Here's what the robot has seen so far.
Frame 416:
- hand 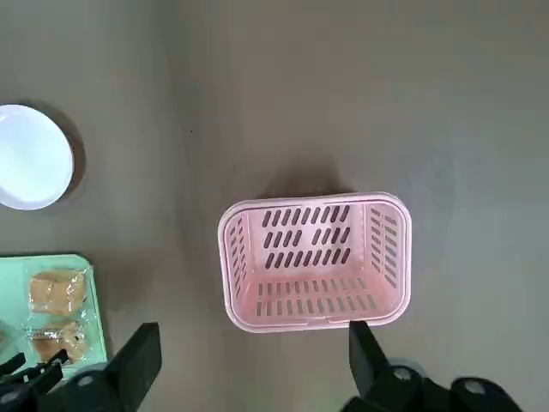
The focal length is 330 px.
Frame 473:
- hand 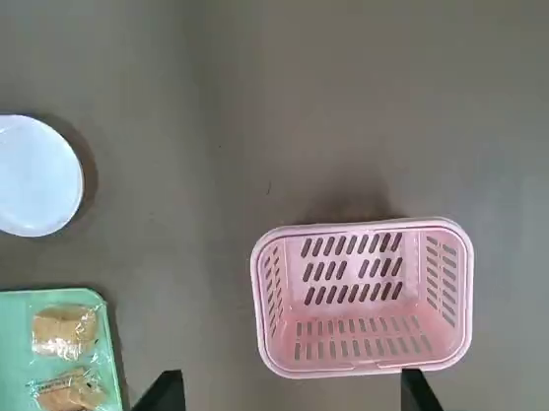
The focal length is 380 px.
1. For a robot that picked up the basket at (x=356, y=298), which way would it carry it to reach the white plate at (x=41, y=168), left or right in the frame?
Left
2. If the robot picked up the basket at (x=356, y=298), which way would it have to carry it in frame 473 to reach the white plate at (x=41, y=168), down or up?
Up
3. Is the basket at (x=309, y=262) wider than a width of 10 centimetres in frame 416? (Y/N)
Y
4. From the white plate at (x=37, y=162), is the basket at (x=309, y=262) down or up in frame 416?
Down
